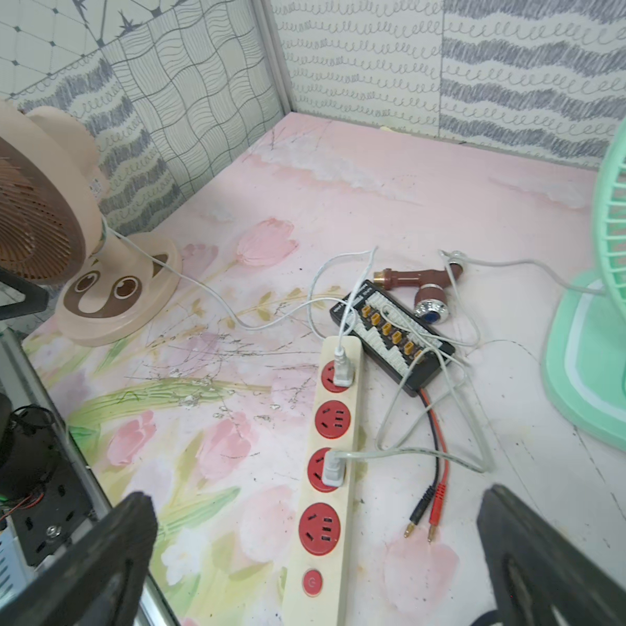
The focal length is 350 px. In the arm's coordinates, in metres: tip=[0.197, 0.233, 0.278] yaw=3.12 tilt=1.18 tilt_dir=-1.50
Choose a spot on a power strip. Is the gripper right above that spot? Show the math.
Power strip: pixel (315, 570)
Where the gripper would land: (382, 587)
Gap right in the picture ≈ -0.051 m
Gap up in the picture ≈ 0.009 m
Picture right, in the arm's axes = (cos(yaw), sin(yaw)) = (cos(3.12), sin(3.12)) = (-1.000, 0.022)
Picture up, in the arm's axes = (-sin(yaw), cos(yaw)) = (-0.022, -1.000)
Move = gap right × picture right + gap up × picture up = -0.051 × (-1.000, 0.022) + 0.009 × (-0.022, -1.000) = (0.051, -0.010) m
Target = tip + move = (0.197, 0.233) + (0.051, -0.010) = (0.248, 0.223) m
Length of the move = √(0.051² + (-0.010)²) = 0.052 m
Lined up (within 0.02 m)? 0.052 ≥ 0.02, so no
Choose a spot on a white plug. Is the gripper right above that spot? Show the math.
White plug: pixel (333, 472)
Where the gripper would land: (382, 587)
Gap right in the picture ≈ -0.032 m
Gap up in the picture ≈ 0.074 m
Picture right, in the arm's axes = (cos(yaw), sin(yaw)) = (cos(3.12), sin(3.12)) = (-1.000, 0.022)
Picture up, in the arm's axes = (-sin(yaw), cos(yaw)) = (-0.022, -1.000)
Move = gap right × picture right + gap up × picture up = -0.032 × (-1.000, 0.022) + 0.074 × (-0.022, -1.000) = (0.030, -0.075) m
Target = tip + move = (0.197, 0.233) + (0.030, -0.075) = (0.227, 0.158) m
Length of the move = √(0.030² + (-0.075)²) = 0.081 m
Lined up (within 0.02 m)? 0.081 ≥ 0.02, so no
